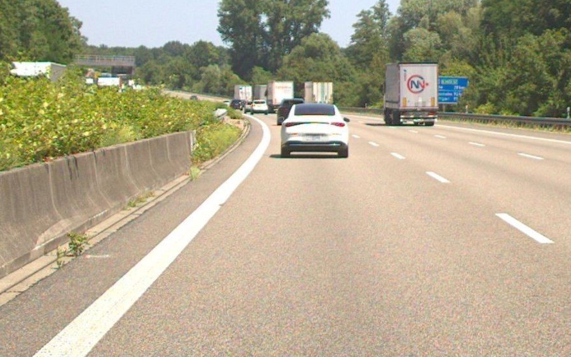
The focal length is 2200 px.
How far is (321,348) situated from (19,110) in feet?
31.0

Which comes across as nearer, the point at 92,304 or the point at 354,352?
the point at 354,352

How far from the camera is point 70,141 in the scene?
24.1 meters

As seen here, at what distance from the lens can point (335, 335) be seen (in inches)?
569

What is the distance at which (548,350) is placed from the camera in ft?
44.5

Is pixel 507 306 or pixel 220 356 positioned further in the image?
pixel 507 306

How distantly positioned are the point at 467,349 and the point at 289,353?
3.76 feet

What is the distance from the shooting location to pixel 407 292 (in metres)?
17.6

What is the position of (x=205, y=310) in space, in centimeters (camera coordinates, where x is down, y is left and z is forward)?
(95, 58, 1605)

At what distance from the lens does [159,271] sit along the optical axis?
19.7 metres

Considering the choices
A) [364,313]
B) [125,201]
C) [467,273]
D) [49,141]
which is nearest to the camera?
[364,313]

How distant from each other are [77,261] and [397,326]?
18.8 feet

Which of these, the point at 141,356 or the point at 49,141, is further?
the point at 49,141

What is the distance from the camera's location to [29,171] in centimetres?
2138

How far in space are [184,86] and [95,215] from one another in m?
23.9

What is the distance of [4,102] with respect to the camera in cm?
2299

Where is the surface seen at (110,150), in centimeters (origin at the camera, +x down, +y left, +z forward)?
(-36, 233, 2937)

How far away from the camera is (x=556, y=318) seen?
612 inches

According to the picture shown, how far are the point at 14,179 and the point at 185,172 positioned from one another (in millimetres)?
20492

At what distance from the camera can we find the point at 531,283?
60.1ft

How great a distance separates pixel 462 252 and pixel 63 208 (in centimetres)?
424

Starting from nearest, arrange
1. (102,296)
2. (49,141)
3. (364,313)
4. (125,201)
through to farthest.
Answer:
(364,313), (102,296), (49,141), (125,201)

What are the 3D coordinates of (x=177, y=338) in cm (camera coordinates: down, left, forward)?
(103, 70, 1428)
